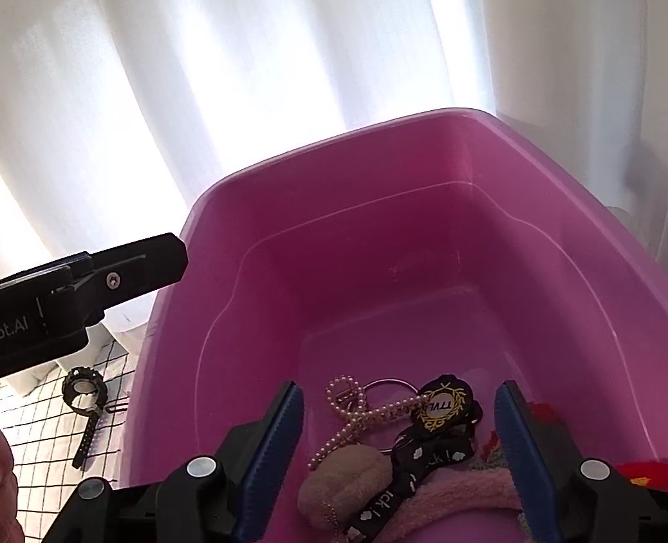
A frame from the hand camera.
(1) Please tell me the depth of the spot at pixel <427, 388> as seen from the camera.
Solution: I'd say 12.5 inches.
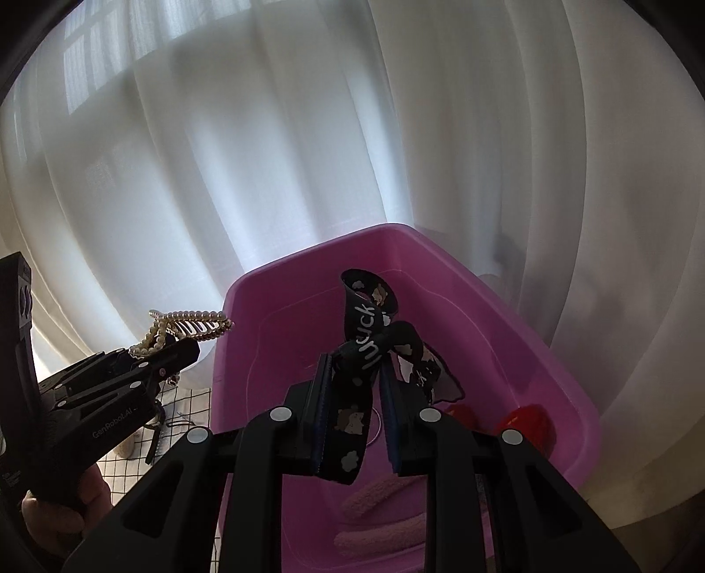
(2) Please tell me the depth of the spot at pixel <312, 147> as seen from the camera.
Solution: I'd say 11.2 inches.
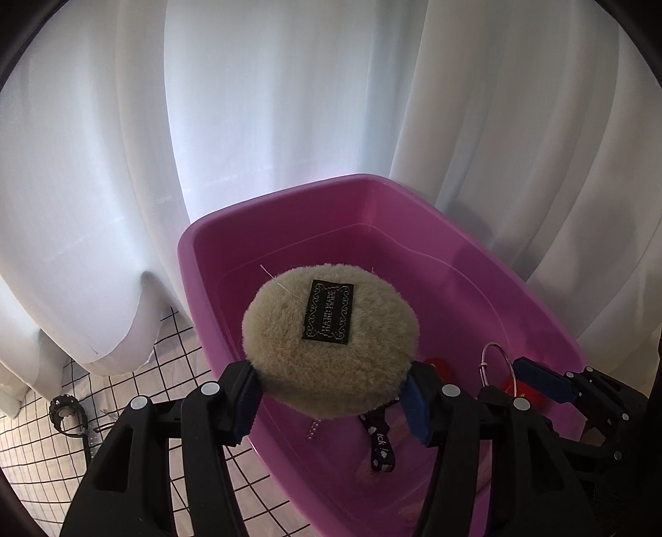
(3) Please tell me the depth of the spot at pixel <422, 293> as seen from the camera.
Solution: I'd say 11.8 inches.
